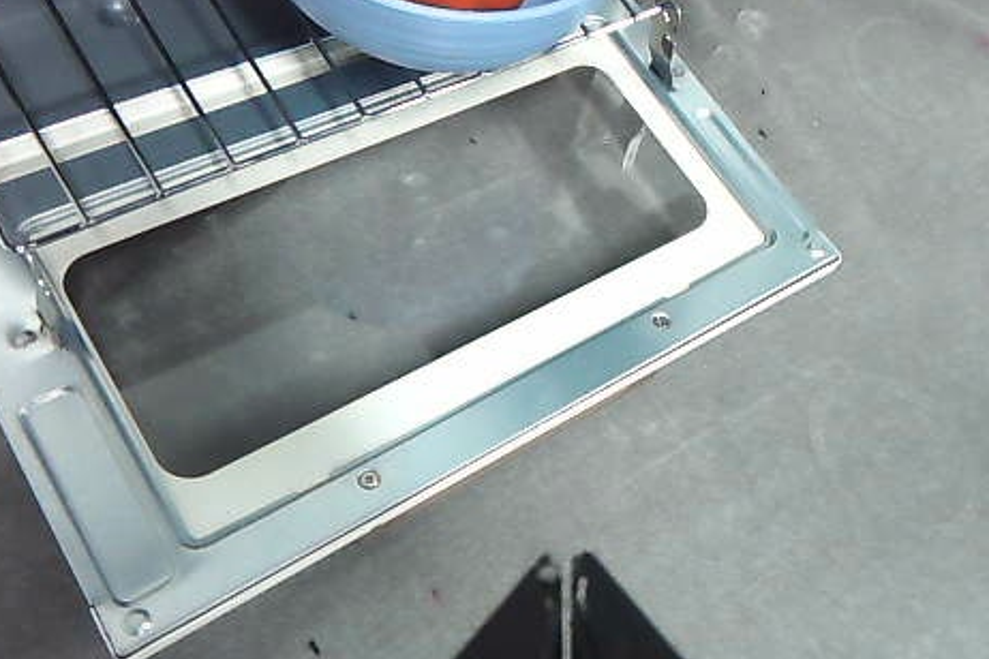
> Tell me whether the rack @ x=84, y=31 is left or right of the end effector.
Left.
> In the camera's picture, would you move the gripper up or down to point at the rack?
Up.
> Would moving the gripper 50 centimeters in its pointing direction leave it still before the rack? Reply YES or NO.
NO.
